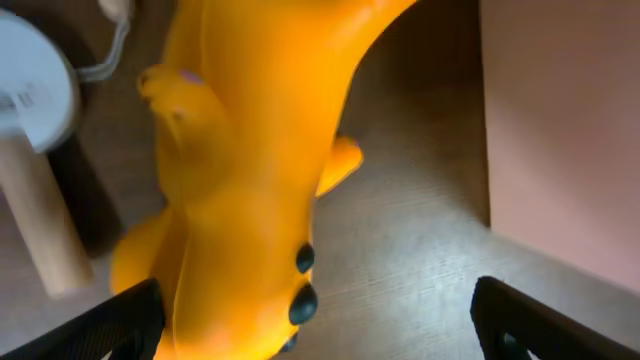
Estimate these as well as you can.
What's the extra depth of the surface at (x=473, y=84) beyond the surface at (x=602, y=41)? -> 5.9 cm
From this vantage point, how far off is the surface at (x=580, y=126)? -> 13.0 cm
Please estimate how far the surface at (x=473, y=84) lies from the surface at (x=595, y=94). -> 6.1 cm
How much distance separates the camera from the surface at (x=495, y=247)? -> 19.7 cm
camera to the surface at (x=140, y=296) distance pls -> 8.4 cm
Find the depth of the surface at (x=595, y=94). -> 12.2 cm
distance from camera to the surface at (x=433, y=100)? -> 17.0 cm
